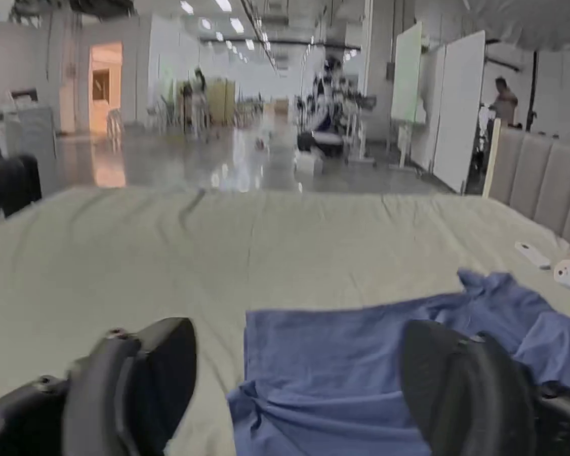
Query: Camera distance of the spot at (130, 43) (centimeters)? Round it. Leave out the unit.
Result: 528
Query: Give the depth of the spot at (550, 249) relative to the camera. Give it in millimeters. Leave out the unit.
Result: 609
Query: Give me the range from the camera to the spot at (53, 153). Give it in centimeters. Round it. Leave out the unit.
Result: 201
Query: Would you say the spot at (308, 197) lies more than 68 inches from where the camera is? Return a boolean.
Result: false
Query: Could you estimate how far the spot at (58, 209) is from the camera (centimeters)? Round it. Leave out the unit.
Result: 75
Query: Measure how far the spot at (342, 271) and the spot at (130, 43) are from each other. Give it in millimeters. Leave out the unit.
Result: 7488
